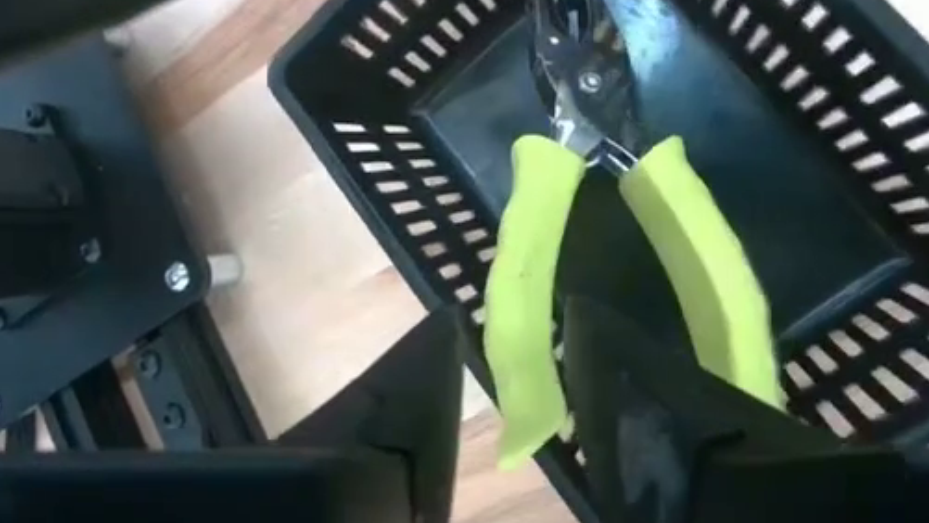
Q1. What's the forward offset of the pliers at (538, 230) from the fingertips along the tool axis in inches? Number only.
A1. 1.2

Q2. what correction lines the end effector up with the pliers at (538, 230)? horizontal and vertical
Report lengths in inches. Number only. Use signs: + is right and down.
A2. (0.3, -0.3)

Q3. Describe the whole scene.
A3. A hand tool with yellow-green handles rests in a black plastic basket on a light wooden surface. Two dark gripper jaws reach in from the bottom, around one of the handles. Black equipment with bolts stands on the left.

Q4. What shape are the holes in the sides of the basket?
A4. Roughly rectangular slots

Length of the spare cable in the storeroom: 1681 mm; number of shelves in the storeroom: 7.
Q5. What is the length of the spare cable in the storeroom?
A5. 1681 mm

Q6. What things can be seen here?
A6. A hand tool with two grips, a slotted basket, a wooden surface, dark gripper jaws and some black bolted equipment.

